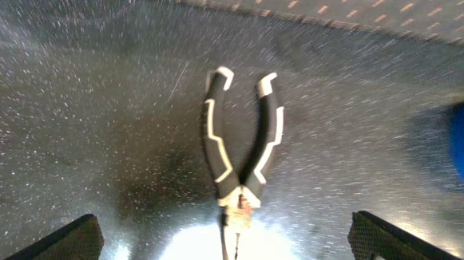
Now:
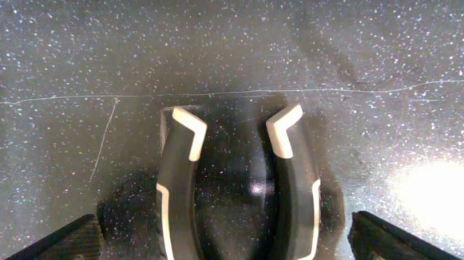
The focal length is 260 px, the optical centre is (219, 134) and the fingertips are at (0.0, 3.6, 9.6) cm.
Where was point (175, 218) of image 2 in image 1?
[215, 114]
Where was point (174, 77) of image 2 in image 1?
[216, 57]
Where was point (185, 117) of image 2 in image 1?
[224, 69]
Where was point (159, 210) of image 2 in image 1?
[206, 111]
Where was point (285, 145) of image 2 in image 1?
[267, 89]
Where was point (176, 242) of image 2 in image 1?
[214, 126]
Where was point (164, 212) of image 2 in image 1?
[210, 111]
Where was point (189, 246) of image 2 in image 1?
[220, 129]
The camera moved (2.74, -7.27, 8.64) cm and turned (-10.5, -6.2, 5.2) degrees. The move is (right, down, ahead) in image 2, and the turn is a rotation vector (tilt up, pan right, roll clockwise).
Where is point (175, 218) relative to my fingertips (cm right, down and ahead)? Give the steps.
Same point in image 1: (215, 114)
Lens distortion: small
Corrected for the turn = (215, 114) rotated by (10.5, 6.2, -5.2) degrees = (239, 64)
Shift in y = 64 - 218 = -154 px
Pixels from centre = 64 - 134 = -70 px
Depth = (focal length × move down - pixels from centre × move ahead) / shift = (260 × (-7.27) - (-70) × 8.64) / (-154) = (-1890.2 - (-604.8)) / (-154) = -1285.4 / (-154) = 8.3 cm
Right of the camera = (x - centre x) × depth / focal length = (175 - 219) × 8.3 / 260 = -1.4 cm
Down from the camera = (y - centre y) × depth / focal length = (218 - 134) × 8.3 / 260 = 2.7 cm
From the fingertips = (right, down, depth) - fingertips = (-1.4, 2.7, 8.3) - (0.0, 3.6, 9.6) = (-1.4, -0.9, -1.3) cm
Would closing now pinch that exact spot? maybe
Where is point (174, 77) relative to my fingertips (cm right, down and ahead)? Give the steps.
Same point in image 1: (216, 57)
Lens distortion: small
Corrected for the turn = (216, 57) rotated by (10.5, 6.2, -5.2) degrees = (235, 1)
Shift in y = 1 - 77 = -76 px
Pixels from centre = 1 - 134 = -133 px
Depth = (focal length × move down - pixels from centre × move ahead) / shift = (260 × (-7.27) - (-133) × 8.64) / (-76) = (-1890.2 - (-1149.12)) / (-76) = -741.08 / (-76) = 9.8 cm
Right of the camera = (x - centre x) × depth / focal length = (174 - 219) × 9.8 / 260 = -1.7 cm
Down from the camera = (y - centre y) × depth / focal length = (77 - 134) × 9.8 / 260 = -2.1 cm
From the fingertips = (right, down, depth) - fingertips = (-1.7, -2.1, 9.8) - (0.0, 3.6, 9.6) = (-1.7, -5.7, 0.2) cm
Would closing now pinch that exact spot? no
